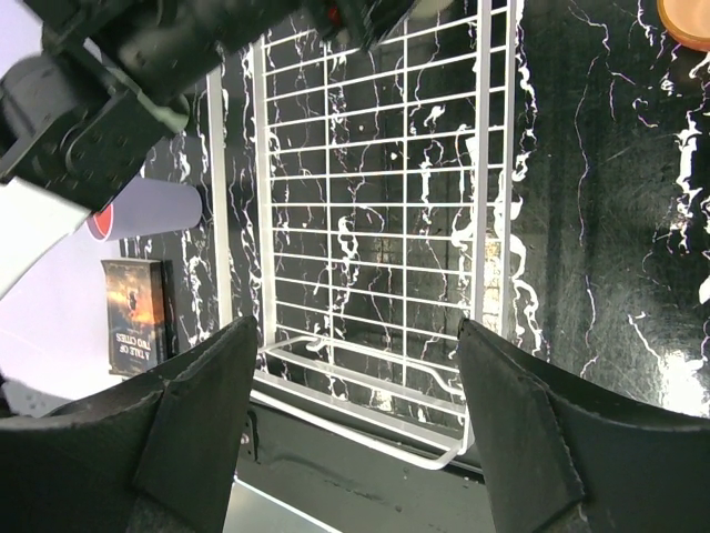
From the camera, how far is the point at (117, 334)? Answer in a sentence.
The camera is 77 centimetres from the point at (117, 334).
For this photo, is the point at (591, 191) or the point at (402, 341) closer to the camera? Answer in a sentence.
The point at (591, 191) is in front.
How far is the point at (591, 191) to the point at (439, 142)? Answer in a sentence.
The distance is about 13 centimetres.
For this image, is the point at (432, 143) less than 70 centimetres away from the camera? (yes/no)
yes
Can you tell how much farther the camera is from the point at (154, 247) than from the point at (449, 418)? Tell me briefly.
Roughly 30 centimetres farther from the camera.
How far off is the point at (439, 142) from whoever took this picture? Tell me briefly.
Depth: 38 centimetres.
